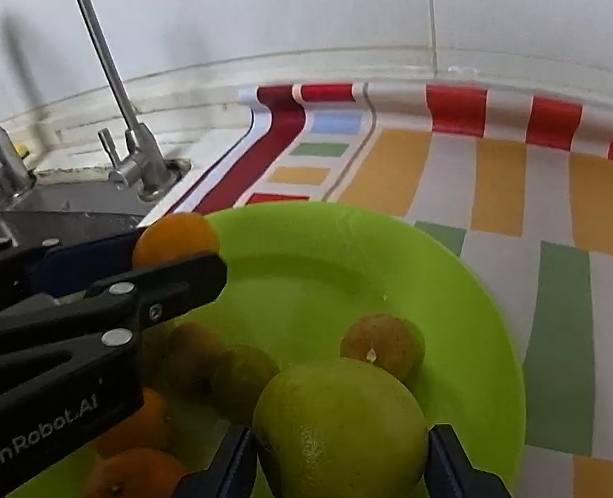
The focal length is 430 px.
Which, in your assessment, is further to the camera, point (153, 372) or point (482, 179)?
point (482, 179)

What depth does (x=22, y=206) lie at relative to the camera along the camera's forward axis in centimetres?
44.7

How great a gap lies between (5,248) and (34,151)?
510 mm

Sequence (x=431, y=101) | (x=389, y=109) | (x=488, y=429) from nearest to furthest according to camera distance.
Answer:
1. (x=488, y=429)
2. (x=431, y=101)
3. (x=389, y=109)

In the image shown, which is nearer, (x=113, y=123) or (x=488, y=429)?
(x=488, y=429)

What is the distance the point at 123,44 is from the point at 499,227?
0.393m

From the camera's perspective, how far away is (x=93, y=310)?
0.320ft

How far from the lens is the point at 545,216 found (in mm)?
218

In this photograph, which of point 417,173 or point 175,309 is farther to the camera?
point 417,173

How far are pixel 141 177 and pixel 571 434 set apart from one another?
348mm

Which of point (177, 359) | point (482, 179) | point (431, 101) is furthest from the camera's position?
point (431, 101)

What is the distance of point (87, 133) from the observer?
18.70 inches

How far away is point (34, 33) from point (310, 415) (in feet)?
1.830

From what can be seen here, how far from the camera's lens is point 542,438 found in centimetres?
12.9

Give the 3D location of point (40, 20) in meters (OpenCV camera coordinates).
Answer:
(-0.316, -0.285, 0.394)

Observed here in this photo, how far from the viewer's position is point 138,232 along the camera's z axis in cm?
16.6

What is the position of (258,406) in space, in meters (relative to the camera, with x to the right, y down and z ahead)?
(-0.014, 0.043, 0.113)

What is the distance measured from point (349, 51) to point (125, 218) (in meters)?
0.226

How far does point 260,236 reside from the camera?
22.5cm

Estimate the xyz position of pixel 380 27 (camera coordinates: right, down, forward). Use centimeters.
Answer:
(5.1, -16.8, 29.3)

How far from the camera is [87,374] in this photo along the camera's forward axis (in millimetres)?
75

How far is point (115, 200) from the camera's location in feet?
1.227
